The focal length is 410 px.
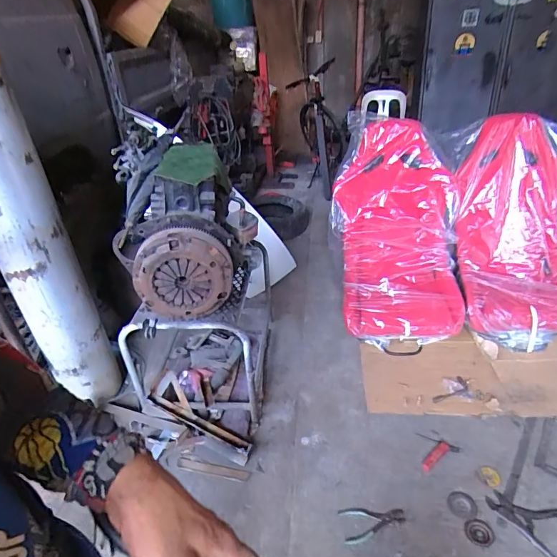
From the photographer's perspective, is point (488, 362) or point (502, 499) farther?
point (488, 362)

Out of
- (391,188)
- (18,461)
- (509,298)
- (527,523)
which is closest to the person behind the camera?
(18,461)

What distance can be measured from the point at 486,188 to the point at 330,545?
1.632m

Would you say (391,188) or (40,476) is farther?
(391,188)

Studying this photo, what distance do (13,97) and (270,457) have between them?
144.2 cm

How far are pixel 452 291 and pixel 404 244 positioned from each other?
320mm

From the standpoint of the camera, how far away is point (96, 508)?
0.312 m

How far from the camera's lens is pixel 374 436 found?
5.051ft

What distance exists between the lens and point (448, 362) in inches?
75.19

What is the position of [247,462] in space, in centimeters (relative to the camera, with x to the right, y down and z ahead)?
(-11.1, 65.2, 145.5)

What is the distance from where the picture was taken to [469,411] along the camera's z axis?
5.260ft

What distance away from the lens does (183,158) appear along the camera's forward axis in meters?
1.449

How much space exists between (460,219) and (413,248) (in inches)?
10.02

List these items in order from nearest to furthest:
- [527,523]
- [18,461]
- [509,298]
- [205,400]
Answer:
[18,461]
[527,523]
[205,400]
[509,298]

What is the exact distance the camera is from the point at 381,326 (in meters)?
1.848

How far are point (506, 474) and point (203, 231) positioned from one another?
1.285 m

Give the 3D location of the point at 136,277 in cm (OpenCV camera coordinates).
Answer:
(-42.8, -0.3, 123.7)

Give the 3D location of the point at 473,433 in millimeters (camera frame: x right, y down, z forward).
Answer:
(728, 576, 1518)

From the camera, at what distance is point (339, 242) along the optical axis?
6.560ft

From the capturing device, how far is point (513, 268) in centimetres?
194.8

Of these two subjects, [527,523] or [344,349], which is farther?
[344,349]

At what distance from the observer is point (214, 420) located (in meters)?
1.644

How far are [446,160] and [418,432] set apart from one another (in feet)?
4.251
